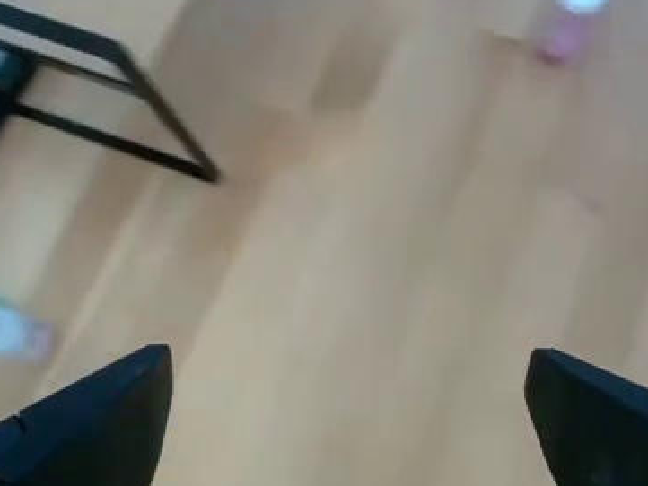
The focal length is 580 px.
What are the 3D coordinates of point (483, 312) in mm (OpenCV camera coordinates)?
(111, 49, 408)

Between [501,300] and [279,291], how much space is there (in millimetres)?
158

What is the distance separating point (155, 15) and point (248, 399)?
265 mm

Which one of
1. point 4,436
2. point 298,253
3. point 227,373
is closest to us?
point 4,436

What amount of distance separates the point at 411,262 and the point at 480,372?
0.295ft

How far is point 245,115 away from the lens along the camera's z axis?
1.562ft

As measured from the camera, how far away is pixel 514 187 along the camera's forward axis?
1.437 ft

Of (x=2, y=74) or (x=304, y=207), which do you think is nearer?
(x=304, y=207)

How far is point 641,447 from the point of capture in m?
0.075

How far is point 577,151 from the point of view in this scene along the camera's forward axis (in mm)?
444

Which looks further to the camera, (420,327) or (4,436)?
(420,327)

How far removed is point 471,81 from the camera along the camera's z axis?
0.471 meters

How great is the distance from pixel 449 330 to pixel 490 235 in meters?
0.077

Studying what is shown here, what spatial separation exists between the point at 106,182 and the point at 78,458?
429mm

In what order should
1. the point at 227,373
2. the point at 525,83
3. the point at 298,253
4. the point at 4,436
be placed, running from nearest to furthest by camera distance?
the point at 4,436
the point at 227,373
the point at 298,253
the point at 525,83

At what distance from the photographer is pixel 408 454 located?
0.379m

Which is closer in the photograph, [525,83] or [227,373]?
[227,373]

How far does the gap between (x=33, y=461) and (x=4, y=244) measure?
452 millimetres

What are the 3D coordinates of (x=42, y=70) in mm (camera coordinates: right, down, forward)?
(-249, -152, 508)

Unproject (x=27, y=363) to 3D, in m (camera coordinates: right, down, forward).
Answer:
(-0.222, 0.090, 0.419)

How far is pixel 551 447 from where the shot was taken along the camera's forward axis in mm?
97

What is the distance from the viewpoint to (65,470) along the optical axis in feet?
0.219

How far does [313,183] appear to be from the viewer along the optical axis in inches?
17.75
